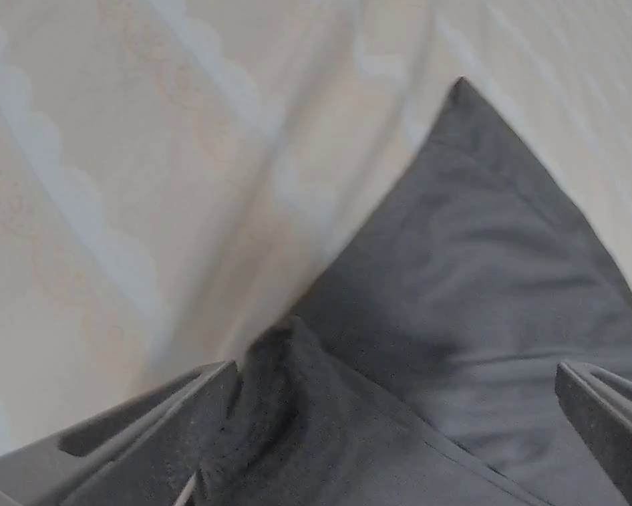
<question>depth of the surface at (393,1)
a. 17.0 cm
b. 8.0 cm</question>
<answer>a</answer>
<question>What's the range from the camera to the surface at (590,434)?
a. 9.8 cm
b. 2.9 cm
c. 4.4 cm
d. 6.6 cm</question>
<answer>d</answer>
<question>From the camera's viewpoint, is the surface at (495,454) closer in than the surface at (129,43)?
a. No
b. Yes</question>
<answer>a</answer>
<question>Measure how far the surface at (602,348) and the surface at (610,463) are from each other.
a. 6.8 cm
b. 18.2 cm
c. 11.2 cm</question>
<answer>b</answer>
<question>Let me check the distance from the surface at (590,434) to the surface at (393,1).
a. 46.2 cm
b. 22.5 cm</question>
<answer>b</answer>
